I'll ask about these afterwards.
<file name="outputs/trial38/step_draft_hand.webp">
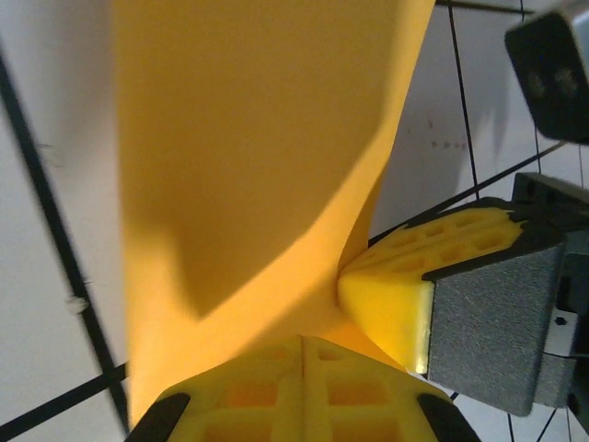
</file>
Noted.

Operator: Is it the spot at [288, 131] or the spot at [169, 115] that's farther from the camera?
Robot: the spot at [288, 131]
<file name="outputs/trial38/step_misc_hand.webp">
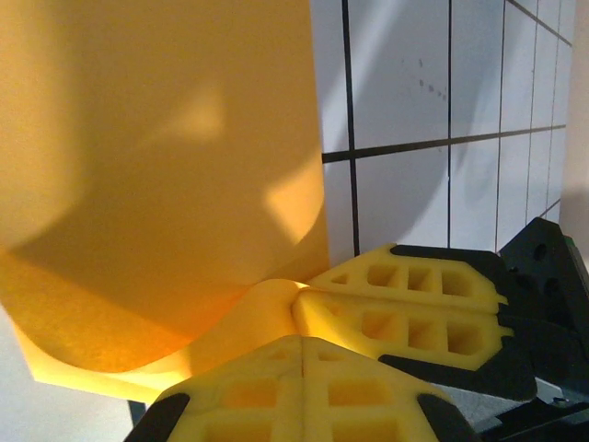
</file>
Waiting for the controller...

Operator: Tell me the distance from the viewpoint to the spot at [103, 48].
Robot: approximately 3.2 inches
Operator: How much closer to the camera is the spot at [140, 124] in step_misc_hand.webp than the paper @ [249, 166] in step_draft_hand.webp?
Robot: 0.9 inches
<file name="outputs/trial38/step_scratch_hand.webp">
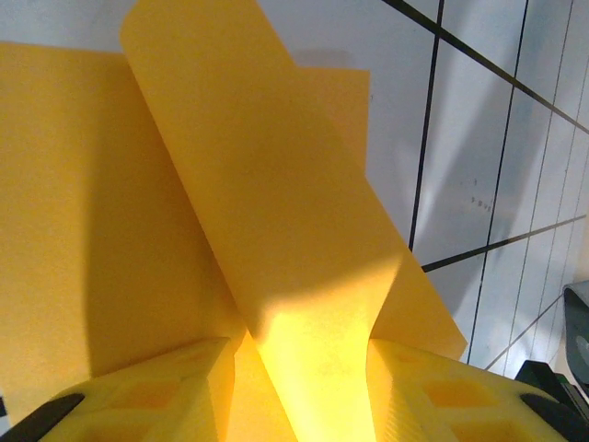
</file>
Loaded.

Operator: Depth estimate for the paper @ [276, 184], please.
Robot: approximately 2.9 inches
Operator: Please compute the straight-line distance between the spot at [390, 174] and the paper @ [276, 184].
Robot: approximately 2.9 inches
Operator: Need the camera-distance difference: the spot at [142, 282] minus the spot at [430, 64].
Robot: approximately -2.6 inches
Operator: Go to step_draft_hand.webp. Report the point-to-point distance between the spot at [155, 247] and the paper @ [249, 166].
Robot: approximately 1.4 inches
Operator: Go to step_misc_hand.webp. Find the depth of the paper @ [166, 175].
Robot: approximately 3.7 inches
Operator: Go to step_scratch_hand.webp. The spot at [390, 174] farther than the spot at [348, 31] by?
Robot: approximately 1.1 inches
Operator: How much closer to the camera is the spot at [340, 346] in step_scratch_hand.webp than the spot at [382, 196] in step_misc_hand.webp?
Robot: 3.3 inches
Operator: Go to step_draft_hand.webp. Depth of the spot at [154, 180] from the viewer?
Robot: approximately 3.8 inches
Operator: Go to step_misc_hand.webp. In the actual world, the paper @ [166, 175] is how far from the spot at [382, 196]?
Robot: approximately 4.2 inches
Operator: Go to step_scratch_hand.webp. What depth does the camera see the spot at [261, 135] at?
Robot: approximately 2.8 inches
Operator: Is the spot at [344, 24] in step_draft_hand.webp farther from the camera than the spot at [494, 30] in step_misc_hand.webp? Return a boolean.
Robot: false
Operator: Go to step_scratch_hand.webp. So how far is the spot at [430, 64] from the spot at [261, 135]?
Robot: approximately 4.0 inches
